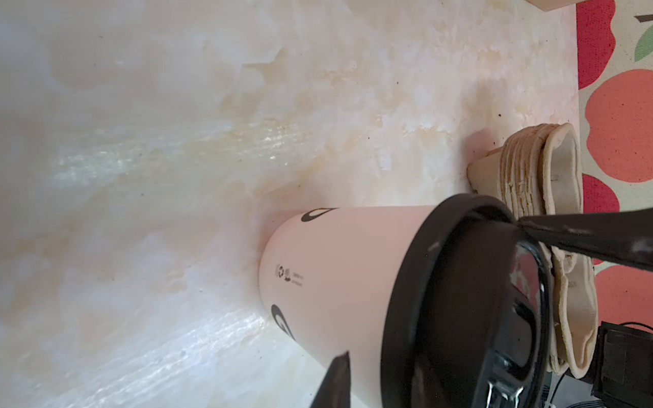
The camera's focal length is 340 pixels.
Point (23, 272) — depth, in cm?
13.7
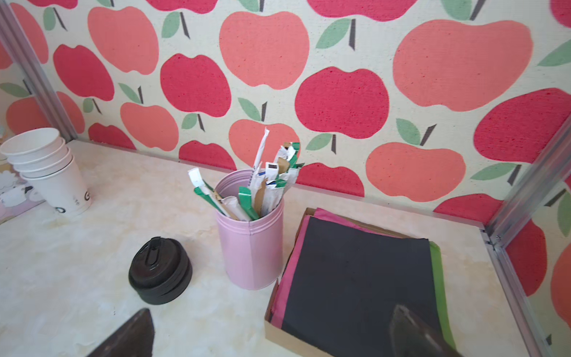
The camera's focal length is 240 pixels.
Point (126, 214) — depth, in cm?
51.3
